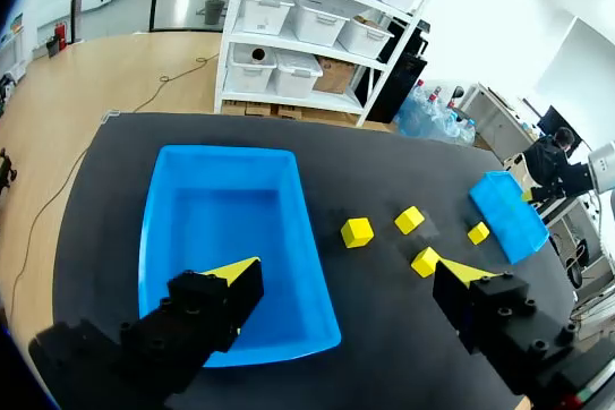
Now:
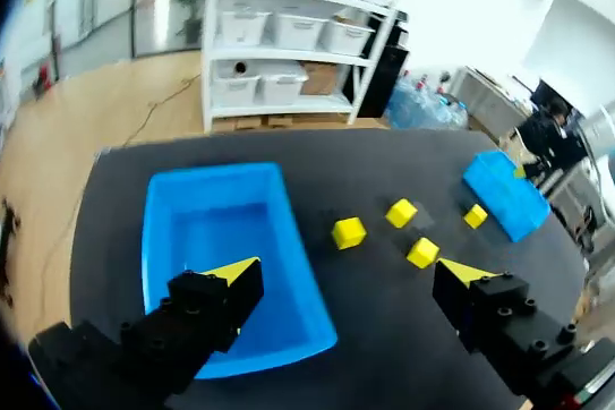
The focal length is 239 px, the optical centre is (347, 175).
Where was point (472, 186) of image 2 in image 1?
[478, 203]
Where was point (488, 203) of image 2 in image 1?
[491, 222]
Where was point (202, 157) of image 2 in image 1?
[214, 136]
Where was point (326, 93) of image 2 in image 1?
[339, 92]
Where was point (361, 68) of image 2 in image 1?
[377, 72]
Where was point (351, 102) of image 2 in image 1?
[363, 104]
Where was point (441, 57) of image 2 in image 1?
[457, 71]
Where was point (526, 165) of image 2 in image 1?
[533, 189]
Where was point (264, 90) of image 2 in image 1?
[278, 79]
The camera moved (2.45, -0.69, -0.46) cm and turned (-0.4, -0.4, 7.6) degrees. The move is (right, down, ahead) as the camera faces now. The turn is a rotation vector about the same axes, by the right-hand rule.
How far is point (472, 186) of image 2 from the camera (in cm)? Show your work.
Same point in image 1: (478, 203)
Lens distortion: too large to triangulate
Estimated depth ≈ 52.0 cm
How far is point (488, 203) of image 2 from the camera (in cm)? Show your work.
Same point in image 1: (491, 222)
Lens distortion: too large to triangulate
Estimated depth ≈ 48.5 cm
